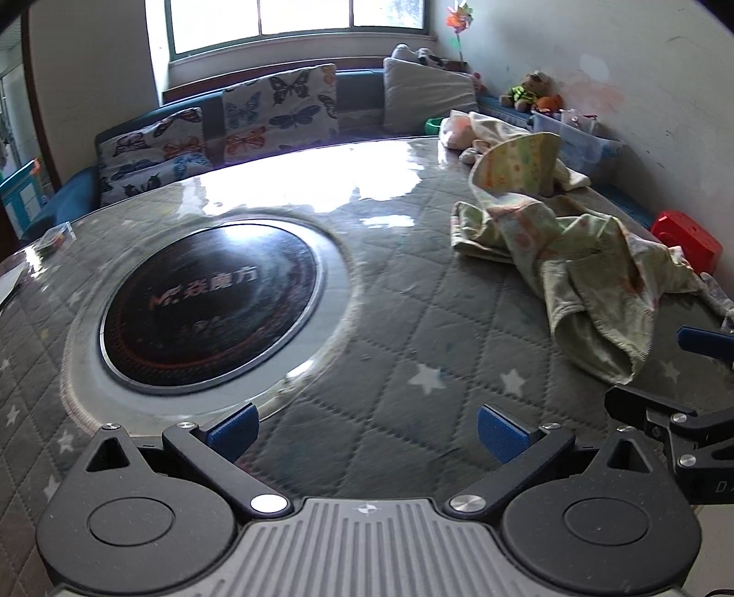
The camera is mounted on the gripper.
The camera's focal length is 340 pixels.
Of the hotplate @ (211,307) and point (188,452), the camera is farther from the hotplate @ (211,307).
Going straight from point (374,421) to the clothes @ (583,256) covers 24.3 cm.
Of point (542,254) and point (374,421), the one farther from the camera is point (542,254).
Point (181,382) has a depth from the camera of 21.9 cm.
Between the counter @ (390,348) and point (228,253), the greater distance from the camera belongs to point (228,253).
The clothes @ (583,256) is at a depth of 27.2 cm.
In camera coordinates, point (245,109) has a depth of 140.8 cm.
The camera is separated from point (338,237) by 33.9 cm.
